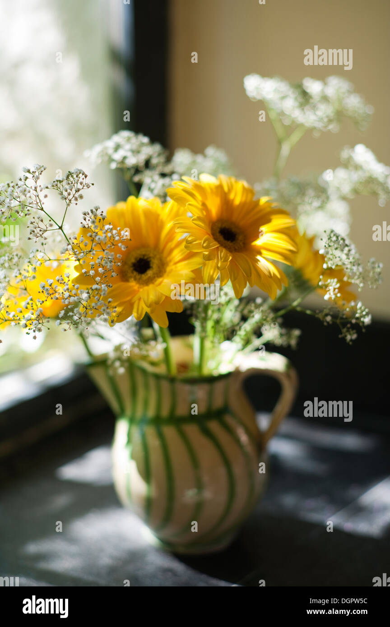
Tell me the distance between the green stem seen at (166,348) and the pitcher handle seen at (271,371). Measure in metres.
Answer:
Just about 0.094 metres.
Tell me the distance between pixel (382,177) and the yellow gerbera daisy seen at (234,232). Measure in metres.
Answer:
Just about 0.184 metres.
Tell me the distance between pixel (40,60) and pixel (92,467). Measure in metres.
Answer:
Just about 0.454 metres.
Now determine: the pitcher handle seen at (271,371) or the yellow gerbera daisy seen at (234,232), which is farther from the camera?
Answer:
It's the pitcher handle.
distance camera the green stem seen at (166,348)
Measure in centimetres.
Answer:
It's 68.0 centimetres away.
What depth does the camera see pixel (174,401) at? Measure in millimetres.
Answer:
Approximately 708 millimetres.
